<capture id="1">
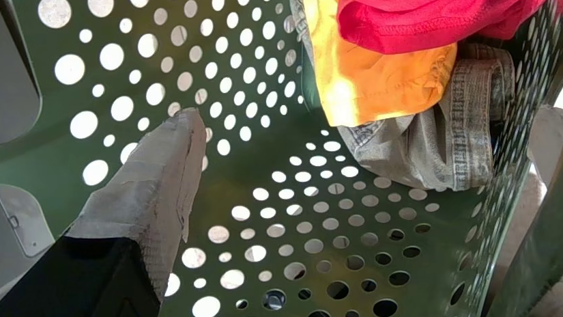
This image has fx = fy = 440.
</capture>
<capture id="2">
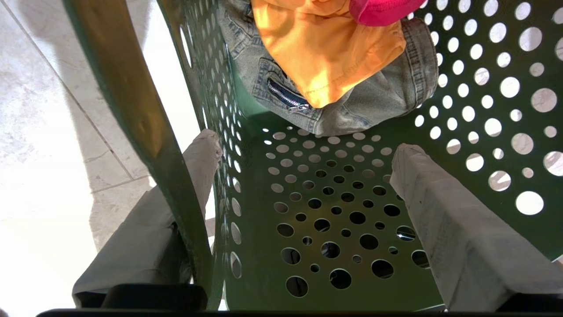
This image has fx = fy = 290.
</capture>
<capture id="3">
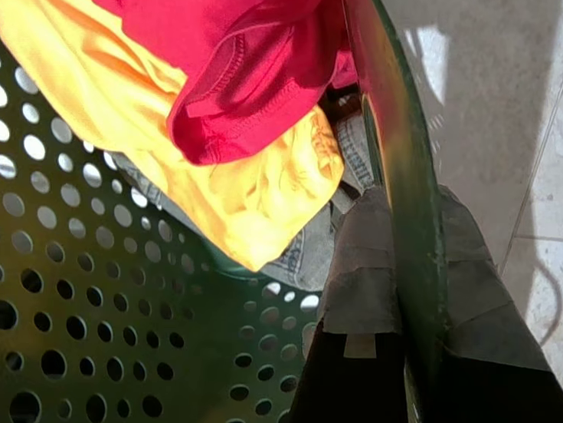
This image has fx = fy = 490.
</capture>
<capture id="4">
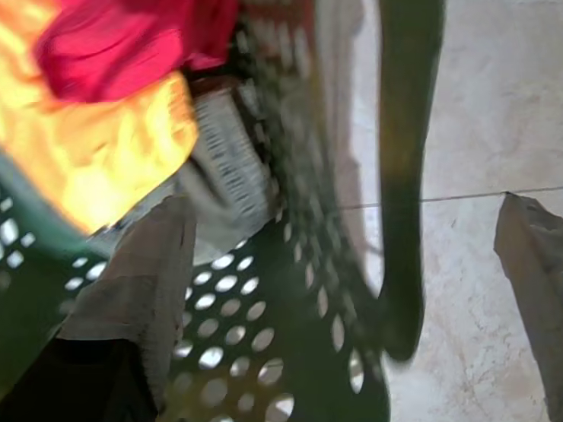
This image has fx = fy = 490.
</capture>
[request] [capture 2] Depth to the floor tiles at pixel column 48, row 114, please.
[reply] about 40 centimeters
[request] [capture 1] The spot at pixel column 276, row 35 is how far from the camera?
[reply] about 43 centimeters
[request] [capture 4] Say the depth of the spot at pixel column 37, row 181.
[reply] about 36 centimeters
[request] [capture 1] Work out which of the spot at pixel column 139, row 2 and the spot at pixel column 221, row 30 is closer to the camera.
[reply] the spot at pixel column 139, row 2
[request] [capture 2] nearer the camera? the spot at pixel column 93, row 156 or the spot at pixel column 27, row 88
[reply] the spot at pixel column 27, row 88
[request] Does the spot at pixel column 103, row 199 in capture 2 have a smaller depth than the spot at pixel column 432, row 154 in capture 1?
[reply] nope
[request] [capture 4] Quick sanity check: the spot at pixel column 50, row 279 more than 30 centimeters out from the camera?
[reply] yep
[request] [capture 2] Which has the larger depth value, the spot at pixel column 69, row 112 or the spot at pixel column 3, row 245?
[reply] the spot at pixel column 3, row 245
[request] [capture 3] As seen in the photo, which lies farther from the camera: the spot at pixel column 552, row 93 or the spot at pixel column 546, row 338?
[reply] the spot at pixel column 546, row 338
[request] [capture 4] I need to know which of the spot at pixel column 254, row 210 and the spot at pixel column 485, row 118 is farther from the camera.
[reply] the spot at pixel column 485, row 118
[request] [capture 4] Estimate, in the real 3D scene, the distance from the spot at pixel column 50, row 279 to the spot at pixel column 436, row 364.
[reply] about 49 centimeters
